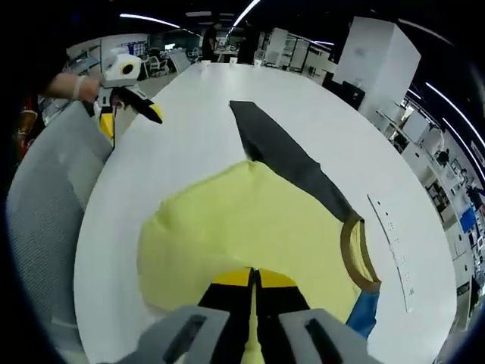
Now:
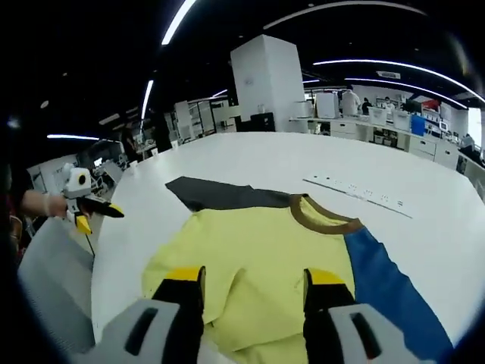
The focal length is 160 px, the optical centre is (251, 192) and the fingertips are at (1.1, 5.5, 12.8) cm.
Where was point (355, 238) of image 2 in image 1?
[366, 300]
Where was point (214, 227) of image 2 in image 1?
[262, 191]
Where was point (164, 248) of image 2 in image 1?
[197, 186]
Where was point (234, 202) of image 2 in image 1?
[296, 176]
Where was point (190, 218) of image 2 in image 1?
[242, 163]
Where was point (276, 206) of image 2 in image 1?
[332, 212]
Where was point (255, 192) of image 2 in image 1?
[321, 178]
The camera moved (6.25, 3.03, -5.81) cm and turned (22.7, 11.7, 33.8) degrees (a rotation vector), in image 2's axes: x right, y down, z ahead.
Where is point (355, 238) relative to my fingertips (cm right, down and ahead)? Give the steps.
Match in image 1: (366, 300)
Lens distortion: noticeable, but triangulation still works here
Corrected for the turn = (366, 300) rotated by (-22.7, -11.7, -33.8) degrees = (408, 292)
Parallax in y = 292 - 238 = 54 px
Pixels from centre = 292 - 192 = 100 px
Depth = (focal length × move down - pixels from centre × move ahead) / parallax = (160 × 3.03 - 100 × (-5.81)) / 54 = (484.8 - (-581)) / 54 = 1065.8 / 54 = 19.7 cm
Right of the camera ≈ 15.7 cm
Down from the camera ≈ 7.0 cm
From the fingertips = (right, down, depth) - fingertips = (15.7, 7.0, 19.7) - (1.1, 5.5, 12.8) = (14.6, 1.5, 6.9) cm
Is that point where the fingertips would close? no
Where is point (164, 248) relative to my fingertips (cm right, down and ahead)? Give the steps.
Match in image 1: (197, 186)
Lens distortion: too large to triangulate
Estimated depth ≈ 22.0 cm
Right of the camera ≈ -14.1 cm
Down from the camera ≈ 9.1 cm
From the fingertips = (right, down, depth) - fingertips = (-14.1, 9.1, 22.0) - (1.1, 5.5, 12.8) = (-15.2, 3.6, 9.2) cm
Is that point where the fingertips would close? no
